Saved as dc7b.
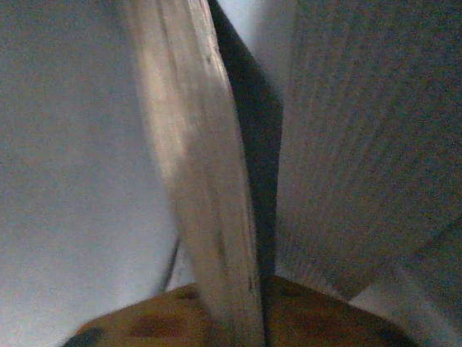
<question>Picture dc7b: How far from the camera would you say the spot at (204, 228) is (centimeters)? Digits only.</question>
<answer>8.3</answer>
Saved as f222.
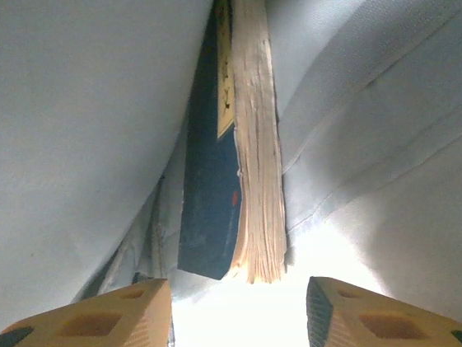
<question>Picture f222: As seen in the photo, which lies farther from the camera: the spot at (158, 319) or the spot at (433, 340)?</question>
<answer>spot at (158, 319)</answer>
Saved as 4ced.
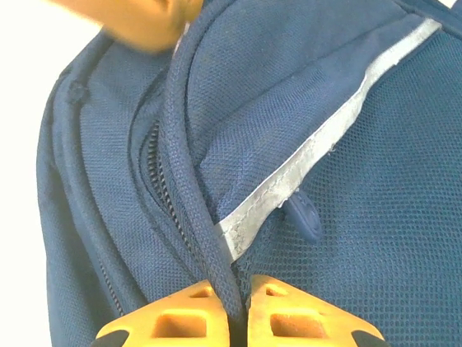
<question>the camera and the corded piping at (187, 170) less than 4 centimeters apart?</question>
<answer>No.</answer>
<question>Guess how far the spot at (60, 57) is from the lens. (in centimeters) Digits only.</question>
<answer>24.8</answer>
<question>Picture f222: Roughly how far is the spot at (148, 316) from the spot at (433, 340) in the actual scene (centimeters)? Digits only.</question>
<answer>5.8</answer>
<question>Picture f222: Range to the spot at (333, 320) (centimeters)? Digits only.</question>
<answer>7.1</answer>
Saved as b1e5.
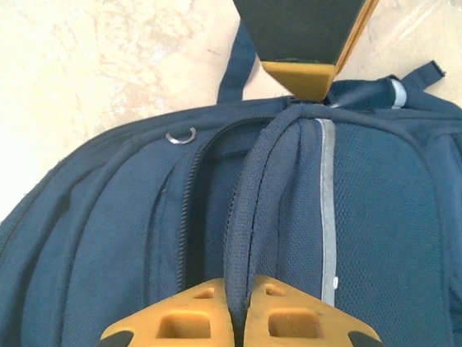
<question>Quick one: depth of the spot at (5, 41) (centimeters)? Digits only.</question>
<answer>26.0</answer>
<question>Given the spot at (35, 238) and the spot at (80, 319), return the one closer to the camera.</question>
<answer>spot at (80, 319)</answer>
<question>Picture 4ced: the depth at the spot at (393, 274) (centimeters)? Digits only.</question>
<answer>11.4</answer>
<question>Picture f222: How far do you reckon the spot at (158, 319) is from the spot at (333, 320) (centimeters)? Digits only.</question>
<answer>4.3</answer>
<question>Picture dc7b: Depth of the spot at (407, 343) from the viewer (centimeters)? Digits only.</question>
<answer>5.8</answer>
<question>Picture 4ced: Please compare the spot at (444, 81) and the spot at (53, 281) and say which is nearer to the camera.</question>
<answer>spot at (53, 281)</answer>
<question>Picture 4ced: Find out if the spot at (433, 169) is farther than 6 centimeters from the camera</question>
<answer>Yes.</answer>
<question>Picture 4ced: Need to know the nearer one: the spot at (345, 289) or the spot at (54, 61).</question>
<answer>spot at (345, 289)</answer>
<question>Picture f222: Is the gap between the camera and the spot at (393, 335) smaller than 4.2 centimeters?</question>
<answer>No.</answer>
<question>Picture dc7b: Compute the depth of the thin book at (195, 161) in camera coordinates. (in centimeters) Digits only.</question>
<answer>8.7</answer>
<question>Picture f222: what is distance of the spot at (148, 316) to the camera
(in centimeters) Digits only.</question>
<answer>7.3</answer>
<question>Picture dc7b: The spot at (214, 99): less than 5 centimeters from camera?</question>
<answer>No.</answer>
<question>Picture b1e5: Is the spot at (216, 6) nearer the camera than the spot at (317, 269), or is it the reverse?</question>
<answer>spot at (317, 269)</answer>
